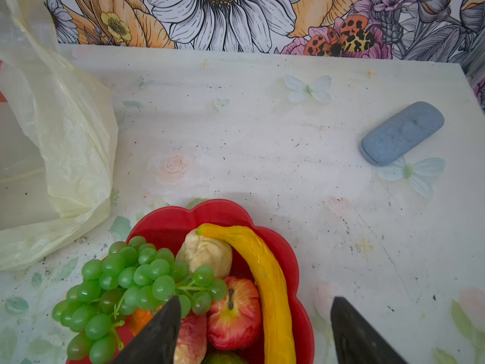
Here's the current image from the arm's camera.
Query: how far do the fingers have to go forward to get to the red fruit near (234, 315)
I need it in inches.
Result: Approx. 2.6 in.
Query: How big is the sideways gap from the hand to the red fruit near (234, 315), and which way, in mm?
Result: It's 19 mm to the left.
